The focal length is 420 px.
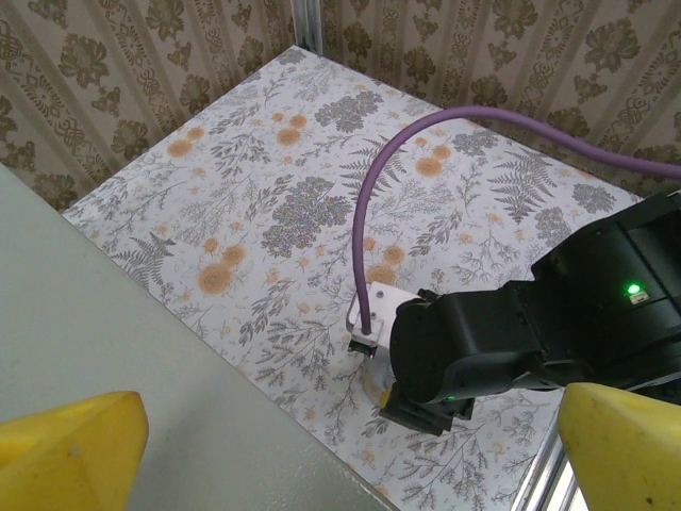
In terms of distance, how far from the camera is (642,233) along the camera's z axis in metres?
0.21

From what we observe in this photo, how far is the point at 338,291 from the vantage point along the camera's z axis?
541 millimetres

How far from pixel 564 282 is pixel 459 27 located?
0.58 metres

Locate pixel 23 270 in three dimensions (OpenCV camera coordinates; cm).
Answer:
(-12.2, 0.6, 15.6)

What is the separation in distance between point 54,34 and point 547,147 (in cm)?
74.7

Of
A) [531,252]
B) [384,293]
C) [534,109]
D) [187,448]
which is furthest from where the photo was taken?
[534,109]

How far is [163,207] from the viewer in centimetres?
62.0

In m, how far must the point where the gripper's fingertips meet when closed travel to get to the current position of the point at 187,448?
0.06

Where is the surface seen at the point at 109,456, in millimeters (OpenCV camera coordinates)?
(-47, 40, 82)

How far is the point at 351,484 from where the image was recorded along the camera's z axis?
116mm

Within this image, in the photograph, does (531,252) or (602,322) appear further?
(531,252)

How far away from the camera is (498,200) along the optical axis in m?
0.62

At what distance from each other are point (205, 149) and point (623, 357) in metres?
0.65

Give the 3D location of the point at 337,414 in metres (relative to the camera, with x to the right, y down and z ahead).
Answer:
(-0.007, 0.176, 0.460)

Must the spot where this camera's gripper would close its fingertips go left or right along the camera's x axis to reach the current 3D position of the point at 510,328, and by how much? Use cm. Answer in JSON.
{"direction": "right", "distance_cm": 8.7}

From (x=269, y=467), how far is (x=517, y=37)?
2.284ft

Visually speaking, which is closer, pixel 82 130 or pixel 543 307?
pixel 543 307

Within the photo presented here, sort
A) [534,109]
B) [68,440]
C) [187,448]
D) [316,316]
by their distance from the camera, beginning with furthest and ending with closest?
[534,109] > [316,316] > [187,448] > [68,440]

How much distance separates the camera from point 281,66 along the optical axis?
803 millimetres

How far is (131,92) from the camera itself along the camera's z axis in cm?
62.9

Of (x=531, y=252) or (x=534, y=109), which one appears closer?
(x=531, y=252)

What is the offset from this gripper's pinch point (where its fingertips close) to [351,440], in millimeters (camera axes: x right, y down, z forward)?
(6, 164, 352)

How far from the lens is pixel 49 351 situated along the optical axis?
13.9cm

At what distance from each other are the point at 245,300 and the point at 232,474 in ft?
1.41

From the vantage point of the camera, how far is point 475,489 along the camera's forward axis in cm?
41.9

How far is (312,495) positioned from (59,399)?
3.38 inches

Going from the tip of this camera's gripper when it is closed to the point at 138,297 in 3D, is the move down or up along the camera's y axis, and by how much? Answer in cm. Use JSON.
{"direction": "up", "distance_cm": 1.9}
